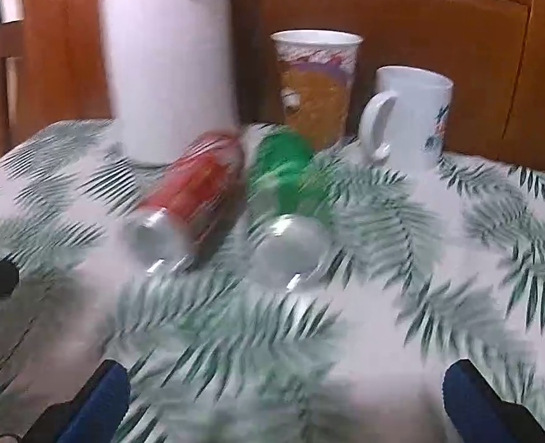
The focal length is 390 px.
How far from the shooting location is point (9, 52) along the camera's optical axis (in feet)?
2.557

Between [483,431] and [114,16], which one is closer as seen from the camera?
[483,431]

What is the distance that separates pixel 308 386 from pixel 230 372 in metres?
0.044

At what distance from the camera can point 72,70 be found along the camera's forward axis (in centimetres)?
52.1

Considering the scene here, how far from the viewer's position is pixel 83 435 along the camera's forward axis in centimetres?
7.4

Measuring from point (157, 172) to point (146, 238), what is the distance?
0.163 meters

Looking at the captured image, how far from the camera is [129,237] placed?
254 millimetres

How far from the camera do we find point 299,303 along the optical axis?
9.73 inches

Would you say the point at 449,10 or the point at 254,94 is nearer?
the point at 449,10

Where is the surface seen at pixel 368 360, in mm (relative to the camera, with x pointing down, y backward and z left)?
(79, -209, -55)

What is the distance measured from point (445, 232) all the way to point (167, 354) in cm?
23.5

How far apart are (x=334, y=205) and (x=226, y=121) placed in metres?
0.164

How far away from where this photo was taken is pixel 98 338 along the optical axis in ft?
0.737

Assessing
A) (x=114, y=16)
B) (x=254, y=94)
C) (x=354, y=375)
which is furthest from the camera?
(x=254, y=94)

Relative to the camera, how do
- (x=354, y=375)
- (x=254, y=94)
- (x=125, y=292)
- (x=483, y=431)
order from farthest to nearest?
1. (x=254, y=94)
2. (x=125, y=292)
3. (x=354, y=375)
4. (x=483, y=431)

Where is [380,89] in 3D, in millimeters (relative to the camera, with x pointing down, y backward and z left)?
(-135, -371, -107)

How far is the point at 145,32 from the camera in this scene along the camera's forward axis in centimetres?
32.7

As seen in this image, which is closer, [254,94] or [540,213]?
[540,213]

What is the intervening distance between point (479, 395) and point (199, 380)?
0.158m

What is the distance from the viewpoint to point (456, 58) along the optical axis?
0.382m

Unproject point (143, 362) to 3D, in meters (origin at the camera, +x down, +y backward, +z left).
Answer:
(0.081, -0.211, 0.077)

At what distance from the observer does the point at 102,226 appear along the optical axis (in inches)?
12.69

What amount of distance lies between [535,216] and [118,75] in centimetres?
43.9
